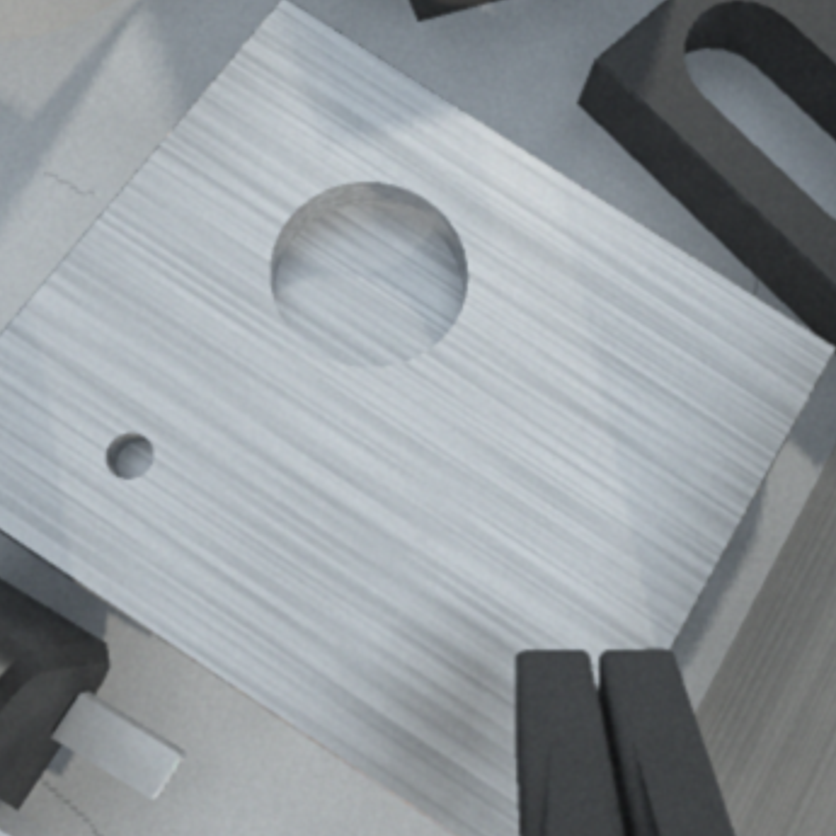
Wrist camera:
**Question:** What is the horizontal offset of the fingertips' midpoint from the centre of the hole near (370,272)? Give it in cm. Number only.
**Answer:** 6.2

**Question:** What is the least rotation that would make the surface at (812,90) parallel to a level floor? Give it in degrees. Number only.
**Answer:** 90

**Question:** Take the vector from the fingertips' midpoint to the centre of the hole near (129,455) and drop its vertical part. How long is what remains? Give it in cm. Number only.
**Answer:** 6.3

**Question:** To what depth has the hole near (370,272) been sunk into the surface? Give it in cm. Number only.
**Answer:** 0.8

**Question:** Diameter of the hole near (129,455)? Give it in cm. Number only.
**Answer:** 0.7

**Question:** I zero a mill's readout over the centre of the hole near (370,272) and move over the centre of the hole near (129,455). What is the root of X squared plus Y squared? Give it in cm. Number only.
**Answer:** 4.2

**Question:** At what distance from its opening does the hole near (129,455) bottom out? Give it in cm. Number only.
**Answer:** 0.6

